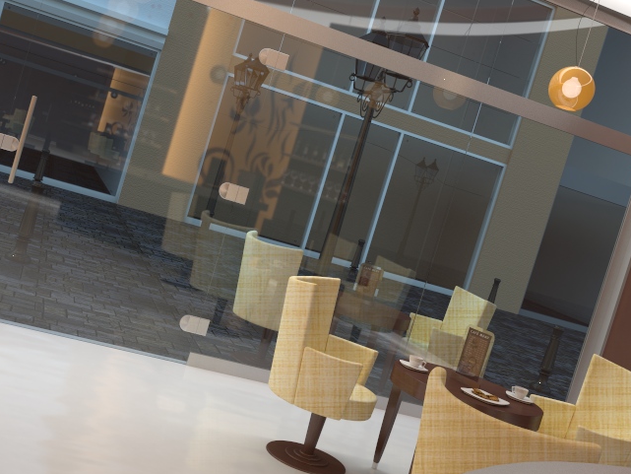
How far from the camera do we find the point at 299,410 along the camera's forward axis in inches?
239

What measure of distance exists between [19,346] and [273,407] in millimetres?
1714

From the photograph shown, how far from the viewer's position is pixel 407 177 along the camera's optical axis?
6.64m

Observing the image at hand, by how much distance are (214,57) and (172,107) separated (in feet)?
1.51

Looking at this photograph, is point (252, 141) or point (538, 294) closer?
point (252, 141)

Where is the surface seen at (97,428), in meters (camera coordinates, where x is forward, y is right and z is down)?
(4.50, -1.12, 0.99)

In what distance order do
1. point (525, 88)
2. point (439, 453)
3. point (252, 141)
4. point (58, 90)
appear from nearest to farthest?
point (439, 453) → point (58, 90) → point (252, 141) → point (525, 88)

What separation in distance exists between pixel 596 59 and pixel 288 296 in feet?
11.8

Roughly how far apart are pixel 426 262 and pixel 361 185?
81 cm

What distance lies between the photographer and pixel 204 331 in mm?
6357

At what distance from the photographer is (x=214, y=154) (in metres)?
6.20

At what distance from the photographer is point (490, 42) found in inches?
263

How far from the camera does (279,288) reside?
6475 millimetres

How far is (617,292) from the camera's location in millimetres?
7246

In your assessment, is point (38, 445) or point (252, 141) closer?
point (38, 445)

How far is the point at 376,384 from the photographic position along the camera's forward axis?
22.4 ft

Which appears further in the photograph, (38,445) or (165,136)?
(165,136)

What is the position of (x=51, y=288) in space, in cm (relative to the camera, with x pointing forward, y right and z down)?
(600, -183, 35)

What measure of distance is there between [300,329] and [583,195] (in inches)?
132

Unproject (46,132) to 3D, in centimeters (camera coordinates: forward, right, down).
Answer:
(585, -182, -71)

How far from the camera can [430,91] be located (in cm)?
659

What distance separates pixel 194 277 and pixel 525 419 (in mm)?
2635

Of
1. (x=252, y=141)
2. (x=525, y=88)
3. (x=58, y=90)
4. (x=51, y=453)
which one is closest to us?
(x=51, y=453)
